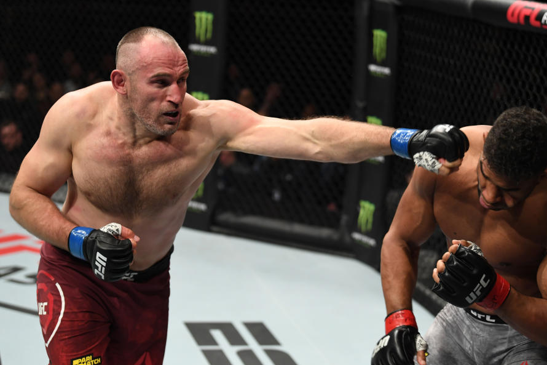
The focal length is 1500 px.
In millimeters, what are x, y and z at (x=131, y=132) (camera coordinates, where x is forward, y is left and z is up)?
(4993, 474, 168)

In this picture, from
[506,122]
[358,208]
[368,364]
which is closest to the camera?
[506,122]

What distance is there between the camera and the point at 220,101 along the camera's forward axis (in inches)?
206

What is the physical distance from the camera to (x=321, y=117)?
16.2 ft

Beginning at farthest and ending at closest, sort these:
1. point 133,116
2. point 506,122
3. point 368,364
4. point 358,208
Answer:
point 358,208 > point 368,364 > point 133,116 > point 506,122

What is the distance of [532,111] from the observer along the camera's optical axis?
4147 mm

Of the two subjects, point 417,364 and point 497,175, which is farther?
point 417,364

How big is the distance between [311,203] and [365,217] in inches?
45.0

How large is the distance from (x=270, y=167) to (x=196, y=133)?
6227 mm

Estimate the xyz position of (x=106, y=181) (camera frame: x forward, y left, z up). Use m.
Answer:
(4.97, 0.56, 0.00)

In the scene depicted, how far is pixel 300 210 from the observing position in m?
10.7

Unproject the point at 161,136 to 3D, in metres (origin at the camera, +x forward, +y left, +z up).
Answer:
(5.03, 0.37, 0.15)

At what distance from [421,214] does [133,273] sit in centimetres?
104

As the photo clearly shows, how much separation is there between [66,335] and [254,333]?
286 cm

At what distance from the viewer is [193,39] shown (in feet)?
34.3

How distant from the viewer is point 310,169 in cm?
1102

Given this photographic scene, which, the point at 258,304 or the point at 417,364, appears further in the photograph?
the point at 258,304

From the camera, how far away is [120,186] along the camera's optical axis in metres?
4.99

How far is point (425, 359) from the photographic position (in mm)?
4426

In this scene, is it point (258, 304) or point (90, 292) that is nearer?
point (90, 292)

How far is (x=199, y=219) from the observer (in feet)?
35.5

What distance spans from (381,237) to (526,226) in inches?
192

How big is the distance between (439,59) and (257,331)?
1981mm
